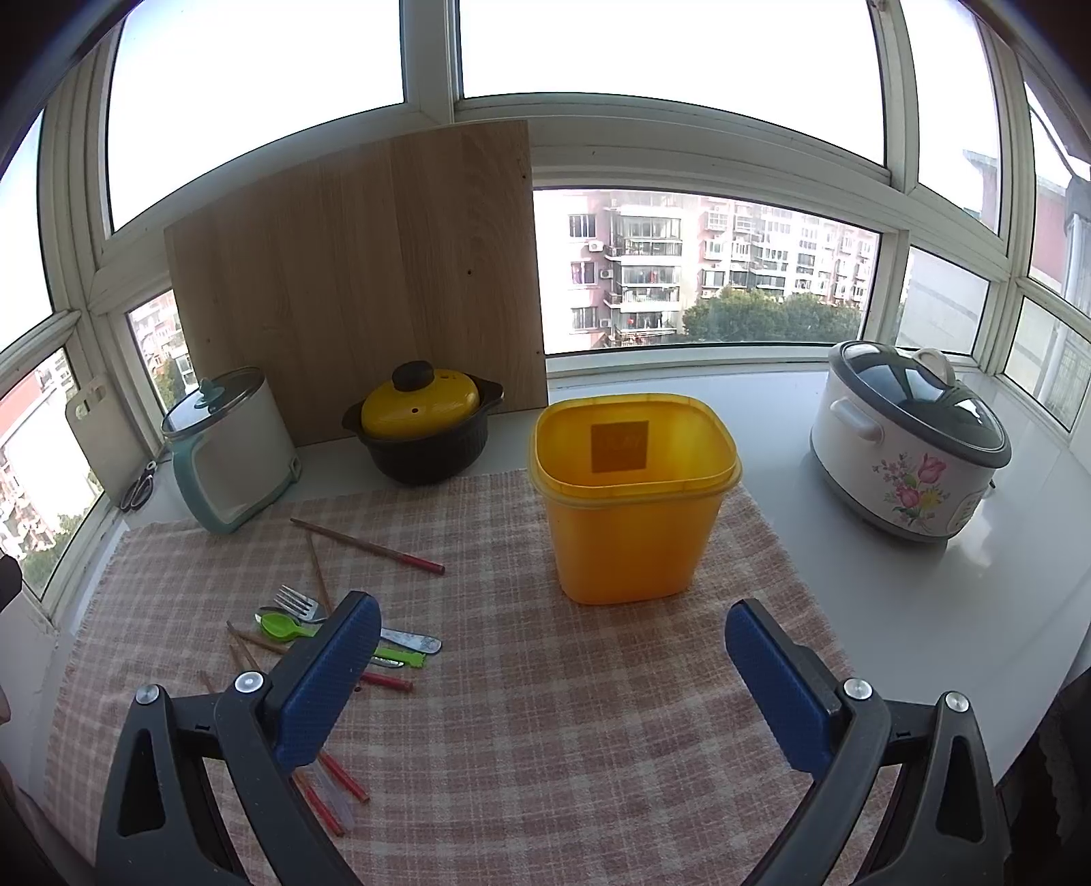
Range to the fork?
0.350 m

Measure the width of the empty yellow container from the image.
0.128 m

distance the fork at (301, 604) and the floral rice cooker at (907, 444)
0.620 m

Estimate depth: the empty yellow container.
0.252 m

